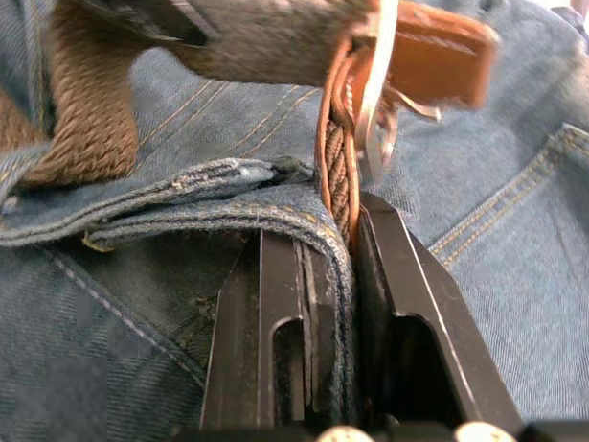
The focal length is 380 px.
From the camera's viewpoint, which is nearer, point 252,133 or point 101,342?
point 101,342

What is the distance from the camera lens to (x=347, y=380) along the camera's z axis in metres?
0.064

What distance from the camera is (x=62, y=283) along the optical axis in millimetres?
99

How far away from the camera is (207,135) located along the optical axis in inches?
6.05

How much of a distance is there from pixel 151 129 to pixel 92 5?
0.060 m

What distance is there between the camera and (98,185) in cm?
10.7

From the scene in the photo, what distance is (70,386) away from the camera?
0.091 m

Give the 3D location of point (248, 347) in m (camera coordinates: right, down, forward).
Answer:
(-0.007, 0.019, 0.056)

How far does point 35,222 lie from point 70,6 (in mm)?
56

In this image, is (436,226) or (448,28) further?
(436,226)

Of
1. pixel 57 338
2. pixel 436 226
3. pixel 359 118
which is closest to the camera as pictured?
pixel 359 118

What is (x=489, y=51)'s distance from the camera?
8.0 centimetres

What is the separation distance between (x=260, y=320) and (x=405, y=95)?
0.204 feet

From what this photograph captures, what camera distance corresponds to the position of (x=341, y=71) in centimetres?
7.6

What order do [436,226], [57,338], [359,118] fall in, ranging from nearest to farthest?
[359,118] < [57,338] < [436,226]

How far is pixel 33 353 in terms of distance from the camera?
93 mm

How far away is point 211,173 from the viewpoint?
78 mm

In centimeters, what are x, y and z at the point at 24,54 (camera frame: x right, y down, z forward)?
(-9.2, -5.7, 12.6)

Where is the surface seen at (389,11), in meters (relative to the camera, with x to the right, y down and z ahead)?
(0.018, -0.040, 0.071)

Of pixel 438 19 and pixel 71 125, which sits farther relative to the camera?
pixel 71 125

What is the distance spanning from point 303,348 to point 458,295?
2.7cm

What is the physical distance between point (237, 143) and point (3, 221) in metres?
0.085
